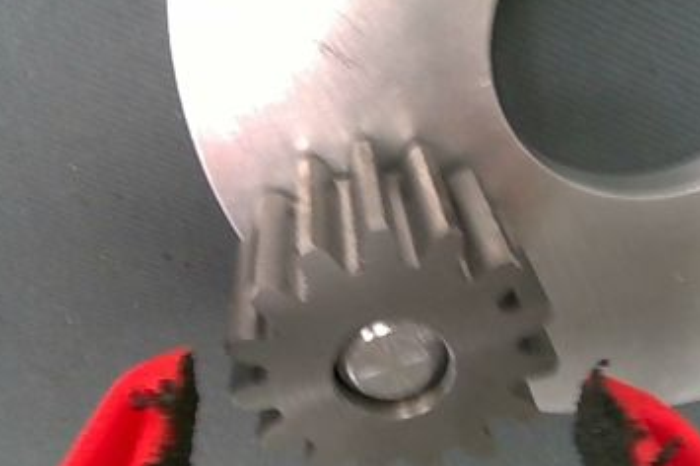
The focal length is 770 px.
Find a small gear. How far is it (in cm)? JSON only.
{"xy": [387, 334], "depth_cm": 9.5}
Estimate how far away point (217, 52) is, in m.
0.108
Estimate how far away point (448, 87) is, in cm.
11.1
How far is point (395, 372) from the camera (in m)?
0.097
